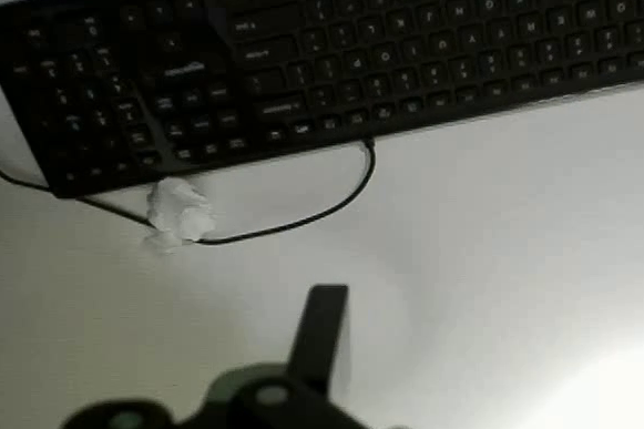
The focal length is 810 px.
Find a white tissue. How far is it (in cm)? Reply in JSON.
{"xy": [179, 208], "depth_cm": 56.9}
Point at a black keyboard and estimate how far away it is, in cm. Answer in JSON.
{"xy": [474, 6], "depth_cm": 51.0}
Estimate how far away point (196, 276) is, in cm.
64.6
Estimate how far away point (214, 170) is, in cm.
56.7
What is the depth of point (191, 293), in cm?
65.4
